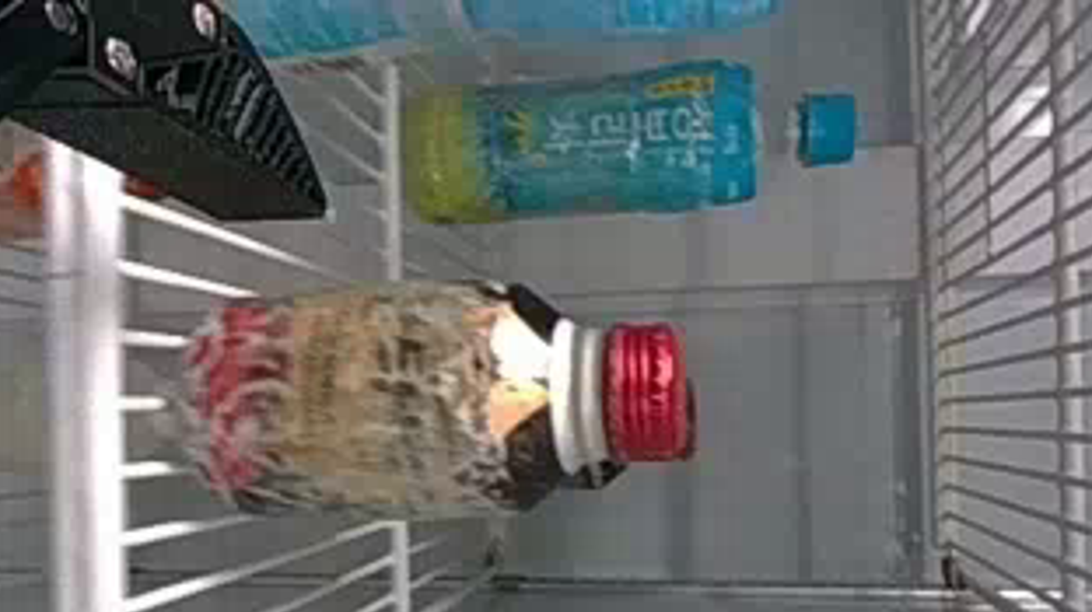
Please, the length of the bottle at pixel 393,400? (in cm) Leave out the unit.
13.3
how wide the bottle at pixel 393,400 is? (in cm) Leave out the unit.
6.1
